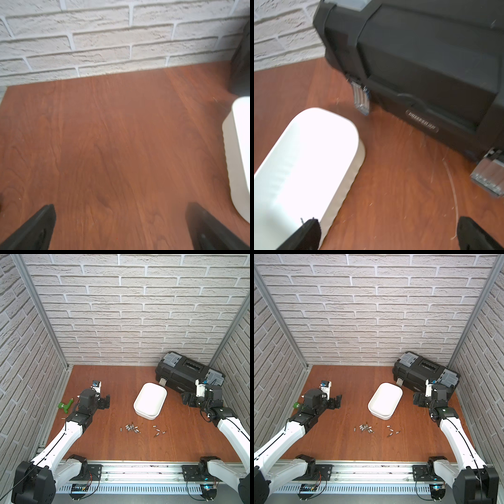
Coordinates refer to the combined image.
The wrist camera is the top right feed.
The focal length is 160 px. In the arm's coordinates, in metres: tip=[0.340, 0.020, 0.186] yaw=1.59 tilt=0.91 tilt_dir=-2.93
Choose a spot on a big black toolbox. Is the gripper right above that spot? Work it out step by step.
Big black toolbox: pixel (464, 72)
Spot straight below the gripper: (417, 219)
Gap right in the picture ≈ 0.059 m
Gap up in the picture ≈ 0.108 m
Picture right, in the arm's axes = (cos(yaw), sin(yaw)) = (cos(1.59), sin(1.59)) = (-0.019, 1.000)
Picture up, in the arm's axes = (-sin(yaw), cos(yaw)) = (-1.000, -0.019)
Move = gap right × picture right + gap up × picture up = 0.059 × (-0.019, 1.000) + 0.108 × (-1.000, -0.019) = (-0.109, 0.057) m
New position = tip + move = (0.340, 0.020) + (-0.109, 0.057) = (0.231, 0.077) m
Distance to move = √((-0.109)² + 0.057²) = 0.123 m
Lined up (within 0.02 m)? 0.123 ≥ 0.02, so no
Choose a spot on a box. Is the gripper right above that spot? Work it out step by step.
Box: pixel (343, 185)
Spot straight below the gripper: (417, 219)
Gap right in the picture ≈ -0.109 m
Gap up in the picture ≈ 0.045 m
Picture right, in the arm's axes = (cos(yaw), sin(yaw)) = (cos(1.59), sin(1.59)) = (-0.019, 1.000)
Picture up, in the arm's axes = (-sin(yaw), cos(yaw)) = (-1.000, -0.019)
Move = gap right × picture right + gap up × picture up = -0.109 × (-0.019, 1.000) + 0.045 × (-1.000, -0.019) = (-0.043, -0.110) m
New position = tip + move = (0.340, 0.020) + (-0.043, -0.110) = (0.297, -0.090) m
Distance to move = √((-0.043)² + (-0.110)²) = 0.118 m
Lined up (within 0.02 m)? 0.118 ≥ 0.02, so no
